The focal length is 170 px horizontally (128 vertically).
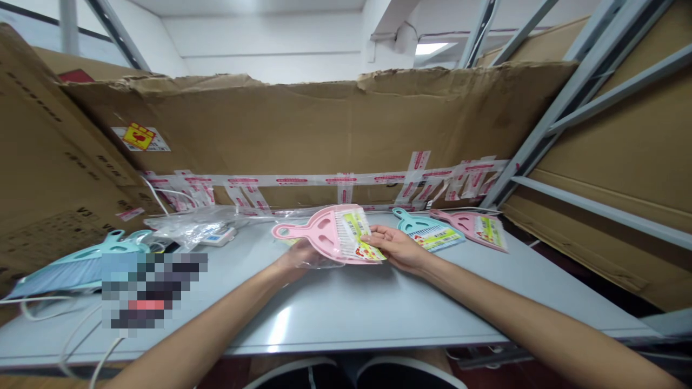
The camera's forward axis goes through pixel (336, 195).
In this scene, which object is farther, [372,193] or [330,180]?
[372,193]

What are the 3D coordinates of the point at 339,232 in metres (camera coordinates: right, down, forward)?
(0.007, 0.099, 0.349)

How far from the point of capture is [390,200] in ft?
1.88

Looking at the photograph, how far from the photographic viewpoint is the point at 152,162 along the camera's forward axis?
44.9 cm

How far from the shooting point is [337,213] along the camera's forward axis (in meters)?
0.38

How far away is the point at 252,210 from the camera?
0.57m

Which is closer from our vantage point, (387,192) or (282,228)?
(282,228)

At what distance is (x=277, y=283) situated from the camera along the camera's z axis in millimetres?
303

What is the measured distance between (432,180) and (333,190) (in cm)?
28.3

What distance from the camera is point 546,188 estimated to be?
16.09 inches

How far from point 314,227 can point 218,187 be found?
35.2 cm

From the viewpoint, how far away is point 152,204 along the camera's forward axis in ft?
1.76

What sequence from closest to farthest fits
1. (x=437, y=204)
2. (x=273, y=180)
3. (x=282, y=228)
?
(x=282, y=228)
(x=273, y=180)
(x=437, y=204)

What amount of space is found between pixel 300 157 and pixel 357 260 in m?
0.32

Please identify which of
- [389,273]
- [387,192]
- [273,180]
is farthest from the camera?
[387,192]

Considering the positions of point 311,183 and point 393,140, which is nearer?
point 393,140

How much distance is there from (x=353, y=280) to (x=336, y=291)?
0.04m

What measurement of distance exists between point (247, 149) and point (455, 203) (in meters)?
0.68

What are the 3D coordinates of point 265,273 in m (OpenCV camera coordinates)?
(-0.122, 0.180, 0.301)

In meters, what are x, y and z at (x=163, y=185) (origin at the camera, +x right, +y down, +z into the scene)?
(-0.497, -0.040, 0.496)

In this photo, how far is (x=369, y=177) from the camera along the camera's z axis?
467 millimetres

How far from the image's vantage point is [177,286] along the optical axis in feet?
1.32

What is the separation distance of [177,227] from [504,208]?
0.98 meters
